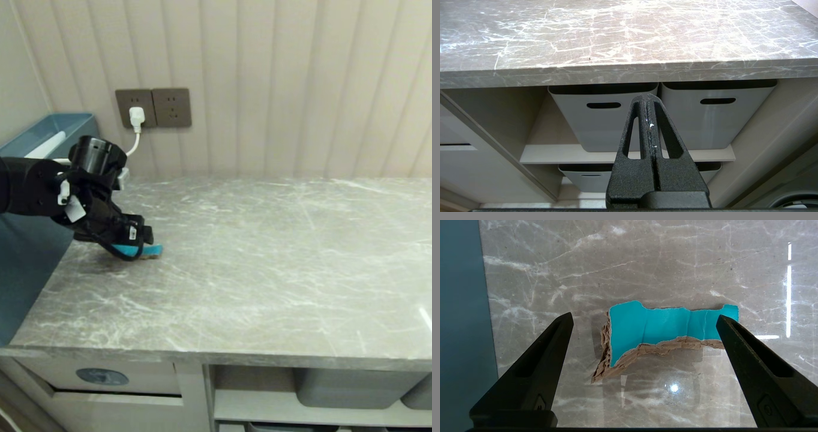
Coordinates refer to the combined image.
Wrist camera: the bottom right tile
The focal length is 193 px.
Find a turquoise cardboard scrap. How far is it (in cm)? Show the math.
Pixel: (658, 324)
Endpoints: (601, 344), (738, 309)
Span in the image = sqrt((738 - 601)^2 + (344 - 309)^2) = 141 px
True span ≈ 10.5 cm
Depth = focal length * true span / span in the image = 193 * 10.5 / 141 = 14.4 cm
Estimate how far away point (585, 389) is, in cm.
14.8
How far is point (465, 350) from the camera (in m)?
0.15
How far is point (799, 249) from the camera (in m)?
0.14
